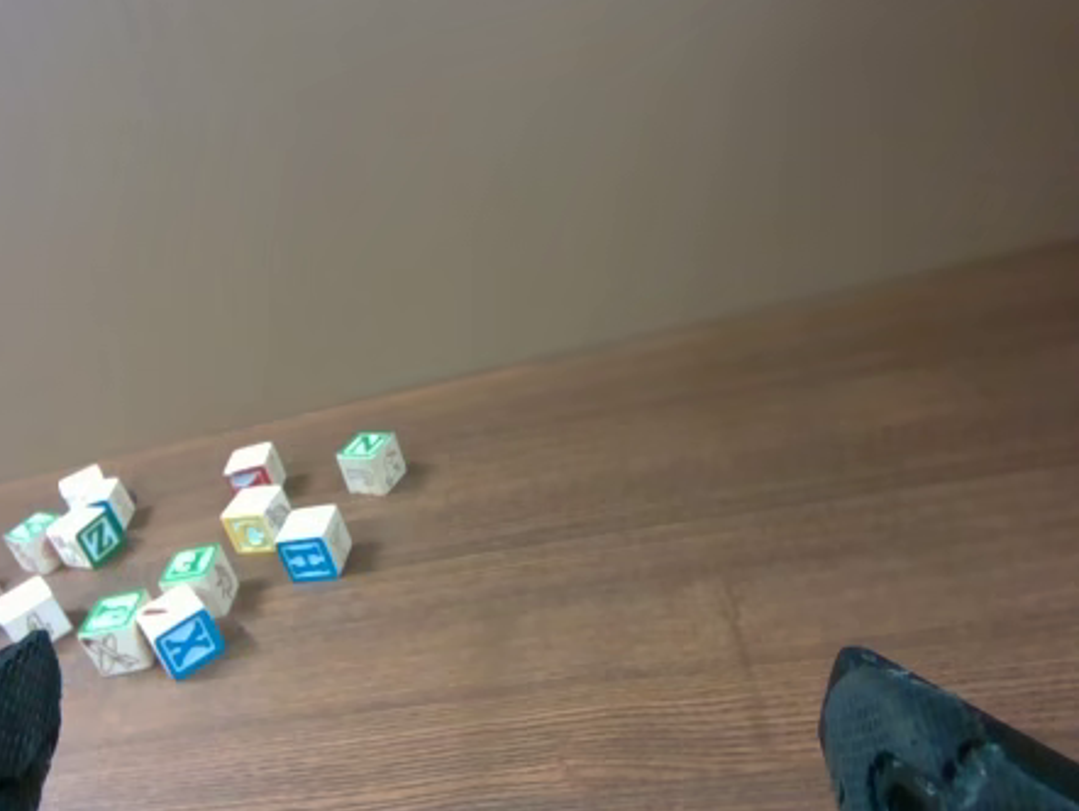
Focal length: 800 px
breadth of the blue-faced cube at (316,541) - 41 mm.
